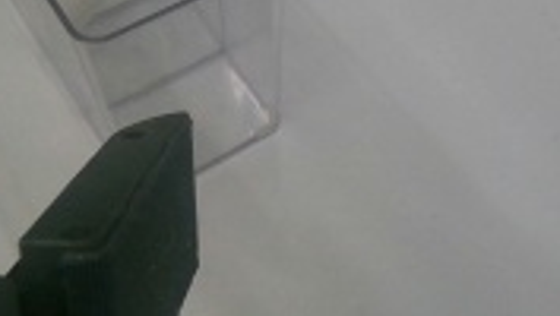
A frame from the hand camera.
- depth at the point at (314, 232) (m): 0.237
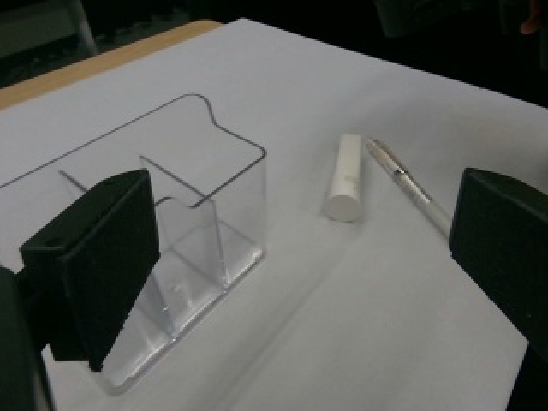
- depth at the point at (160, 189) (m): 0.205
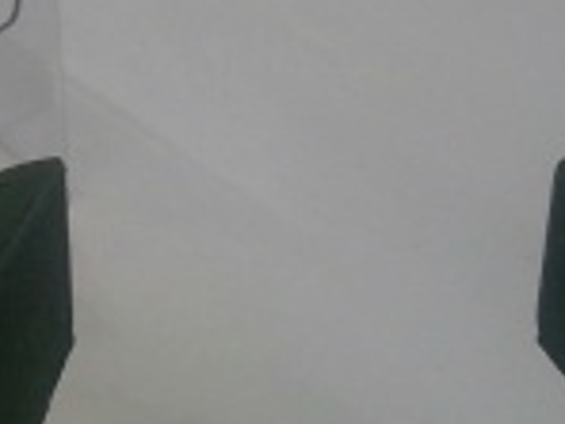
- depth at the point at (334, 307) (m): 0.269
